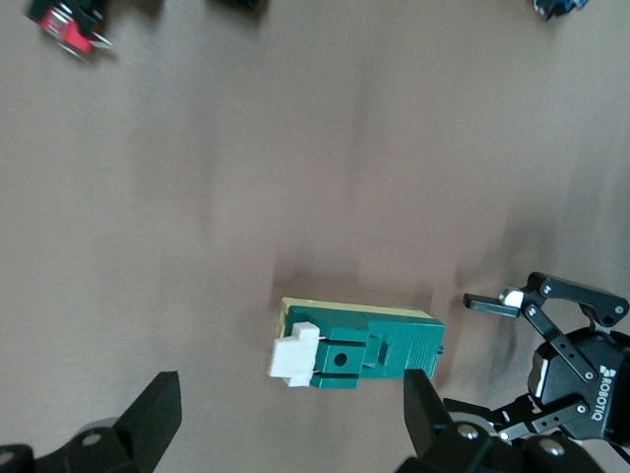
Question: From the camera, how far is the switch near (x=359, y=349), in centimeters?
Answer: 23.3

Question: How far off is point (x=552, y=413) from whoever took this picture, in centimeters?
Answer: 23.6

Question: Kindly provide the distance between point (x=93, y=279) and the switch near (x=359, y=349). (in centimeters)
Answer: 16.4

